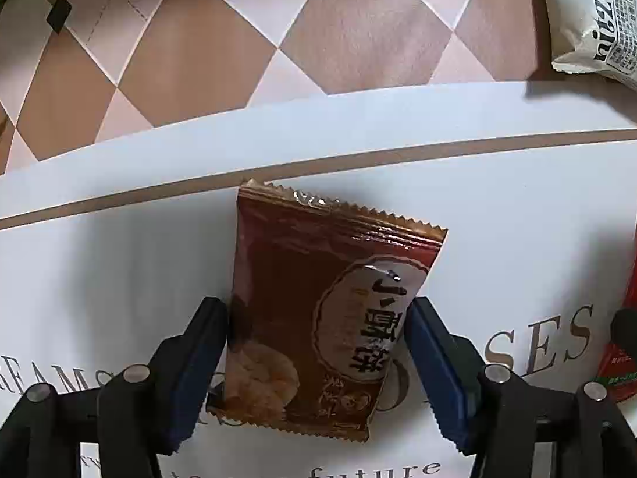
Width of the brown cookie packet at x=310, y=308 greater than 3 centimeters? Yes
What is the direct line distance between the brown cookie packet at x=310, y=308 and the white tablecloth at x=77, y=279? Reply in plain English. It's about 10.0 centimeters.
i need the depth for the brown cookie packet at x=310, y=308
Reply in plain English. Looks like 11.0 centimeters.
